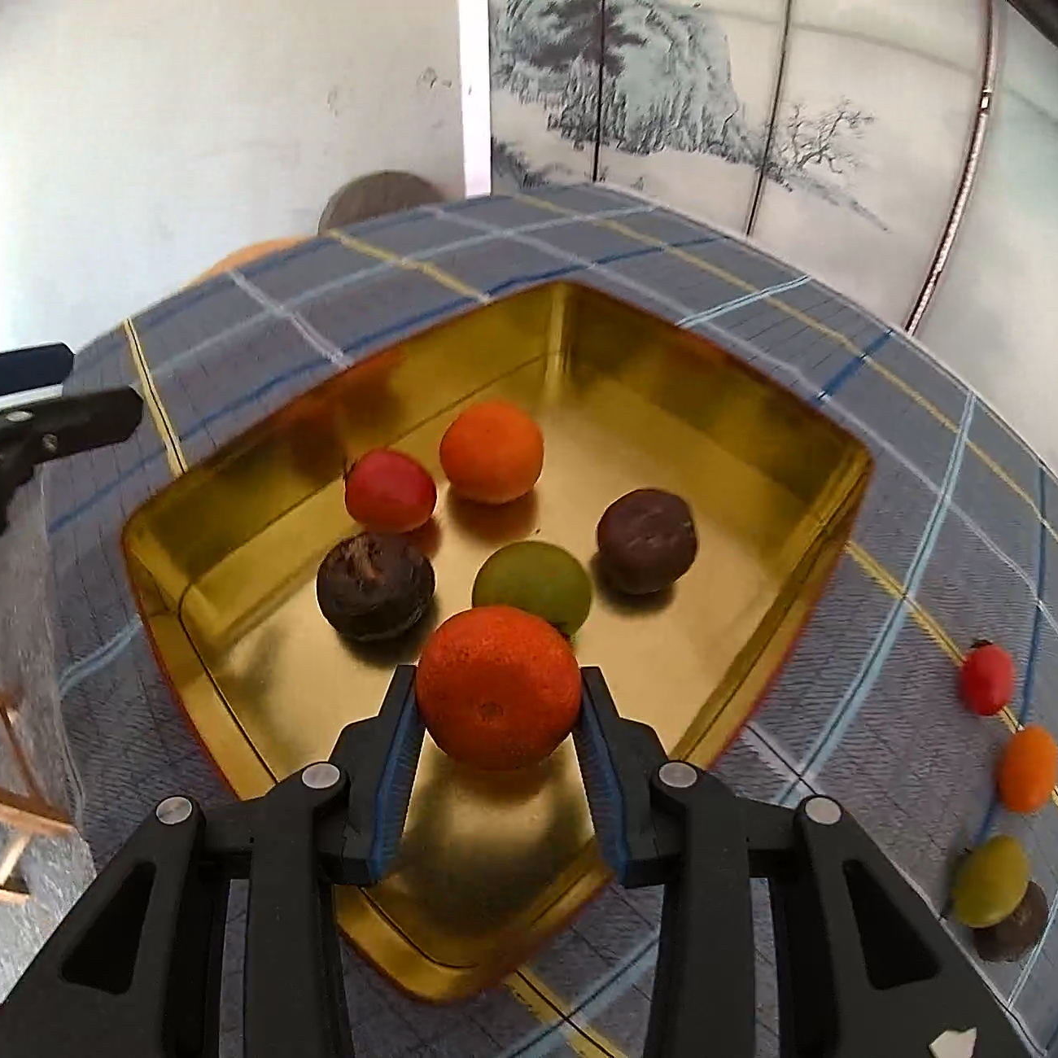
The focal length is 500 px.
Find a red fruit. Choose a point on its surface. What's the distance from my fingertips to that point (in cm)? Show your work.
Where the fingertips would meet: pixel (499, 689), depth: about 12.9 cm
Red fruit: pixel (390, 491), depth: about 17.5 cm
Forward = object depth - fingertip depth = 17.5 - 12.9 = 4.6 cm
Right of the fingertips: about -3.9 cm
Down from the fingertips: about -5.8 cm
Straight-line distance = sqrt(forward^2 + right^2 + down^2) = sqrt(4.6^2 + (-3.9)^2 + (-5.8)^2) = 8.4 cm
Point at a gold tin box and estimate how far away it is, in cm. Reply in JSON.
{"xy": [784, 570], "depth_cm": 18.5}
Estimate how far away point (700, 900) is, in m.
0.05
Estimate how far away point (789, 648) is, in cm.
11.2
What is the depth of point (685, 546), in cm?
16.3
